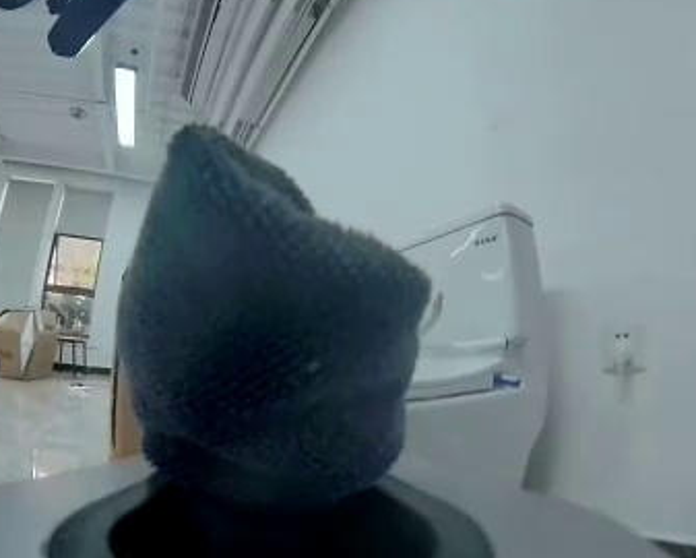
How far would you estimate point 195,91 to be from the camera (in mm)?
2284

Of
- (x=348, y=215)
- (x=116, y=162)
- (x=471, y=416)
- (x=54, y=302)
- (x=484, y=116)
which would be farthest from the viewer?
(x=116, y=162)

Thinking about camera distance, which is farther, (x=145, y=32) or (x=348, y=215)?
(x=145, y=32)

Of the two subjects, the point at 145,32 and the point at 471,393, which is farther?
the point at 145,32

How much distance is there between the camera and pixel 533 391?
20.14 inches

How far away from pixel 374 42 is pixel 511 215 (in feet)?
4.229

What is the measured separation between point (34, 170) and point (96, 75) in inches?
91.27

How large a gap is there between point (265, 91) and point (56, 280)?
3.481m

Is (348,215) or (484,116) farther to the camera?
(348,215)

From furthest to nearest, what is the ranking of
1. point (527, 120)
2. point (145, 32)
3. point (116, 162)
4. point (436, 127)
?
point (116, 162), point (145, 32), point (436, 127), point (527, 120)

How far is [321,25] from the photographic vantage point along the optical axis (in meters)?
1.715

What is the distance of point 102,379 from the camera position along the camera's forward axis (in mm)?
2543

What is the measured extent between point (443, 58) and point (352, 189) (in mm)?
632

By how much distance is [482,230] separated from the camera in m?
0.593

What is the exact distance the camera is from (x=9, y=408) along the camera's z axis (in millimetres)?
958

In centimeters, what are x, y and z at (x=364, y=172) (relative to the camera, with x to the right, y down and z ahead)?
(7.9, -45.0, 131.2)

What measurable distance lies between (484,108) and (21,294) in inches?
184.57

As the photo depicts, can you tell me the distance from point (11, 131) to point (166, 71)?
2.390 m

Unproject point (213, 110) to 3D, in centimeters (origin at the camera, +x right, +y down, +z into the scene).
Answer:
(-114.5, -154.8, 244.7)

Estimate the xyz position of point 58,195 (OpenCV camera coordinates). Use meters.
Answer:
(-3.780, -1.199, 2.982)

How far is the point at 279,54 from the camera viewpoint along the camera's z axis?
6.678ft

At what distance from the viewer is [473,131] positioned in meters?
0.873

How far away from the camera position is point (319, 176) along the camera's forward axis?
1663 millimetres
